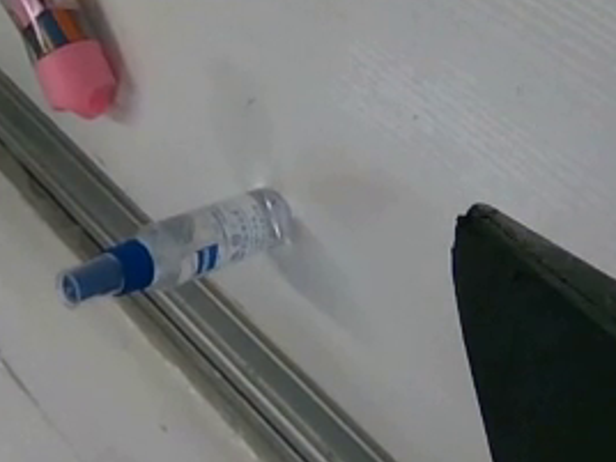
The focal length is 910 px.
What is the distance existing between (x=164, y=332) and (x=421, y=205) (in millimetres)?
217

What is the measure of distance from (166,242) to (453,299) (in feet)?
0.43

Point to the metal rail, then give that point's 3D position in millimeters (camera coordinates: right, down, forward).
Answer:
(228, 355), at (-46, 70, 532)

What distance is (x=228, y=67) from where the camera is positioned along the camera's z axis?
0.47m

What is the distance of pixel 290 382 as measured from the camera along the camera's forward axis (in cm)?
50.6

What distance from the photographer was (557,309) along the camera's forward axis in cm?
10.6

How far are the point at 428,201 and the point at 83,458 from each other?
14.17 inches

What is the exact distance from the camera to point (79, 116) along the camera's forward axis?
518 millimetres

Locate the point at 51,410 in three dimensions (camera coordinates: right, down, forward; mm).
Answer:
(-186, 129, 661)

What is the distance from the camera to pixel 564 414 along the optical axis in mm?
106

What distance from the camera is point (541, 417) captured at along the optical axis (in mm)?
114

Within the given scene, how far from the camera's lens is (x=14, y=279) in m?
0.65

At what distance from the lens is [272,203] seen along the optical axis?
466 mm

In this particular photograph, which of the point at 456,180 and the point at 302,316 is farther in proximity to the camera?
the point at 302,316

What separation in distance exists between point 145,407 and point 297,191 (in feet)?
0.67

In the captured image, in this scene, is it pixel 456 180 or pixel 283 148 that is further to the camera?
pixel 283 148

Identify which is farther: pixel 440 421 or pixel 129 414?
pixel 129 414

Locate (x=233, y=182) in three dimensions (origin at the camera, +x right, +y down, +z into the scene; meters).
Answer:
(-0.041, -0.027, 0.491)
